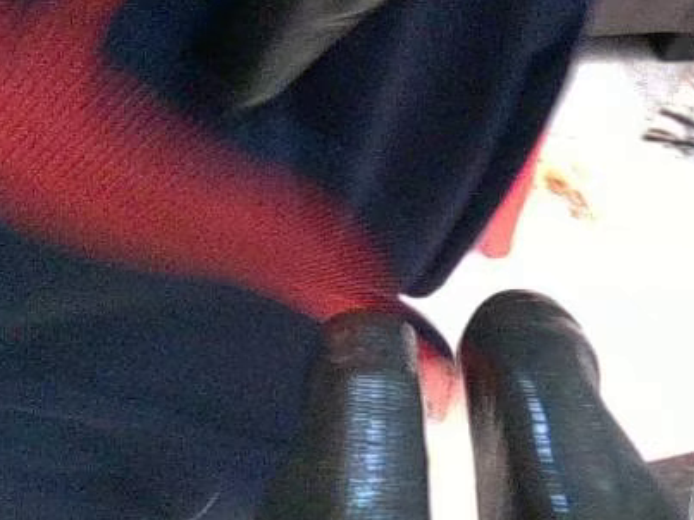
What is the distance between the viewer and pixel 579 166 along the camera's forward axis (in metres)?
1.073

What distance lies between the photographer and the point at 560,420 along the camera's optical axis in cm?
6.4

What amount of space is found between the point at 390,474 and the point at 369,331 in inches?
0.86

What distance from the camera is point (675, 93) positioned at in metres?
1.188

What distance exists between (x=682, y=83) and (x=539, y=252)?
49.7 centimetres

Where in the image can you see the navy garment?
(59,455)

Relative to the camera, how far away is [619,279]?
0.959 meters

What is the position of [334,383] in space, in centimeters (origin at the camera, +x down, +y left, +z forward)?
(1.3, 0.1, 7.2)

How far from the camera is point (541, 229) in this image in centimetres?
99.7

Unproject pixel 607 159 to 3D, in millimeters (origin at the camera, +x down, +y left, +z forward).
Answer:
(-161, -415, 1088)

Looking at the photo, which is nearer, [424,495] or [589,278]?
[424,495]

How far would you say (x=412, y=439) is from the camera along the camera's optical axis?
6.7cm

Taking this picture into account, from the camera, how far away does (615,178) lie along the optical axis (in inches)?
41.93

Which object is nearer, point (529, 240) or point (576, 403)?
point (576, 403)

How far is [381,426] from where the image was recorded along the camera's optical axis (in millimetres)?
66

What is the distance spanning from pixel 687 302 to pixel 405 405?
0.993 meters
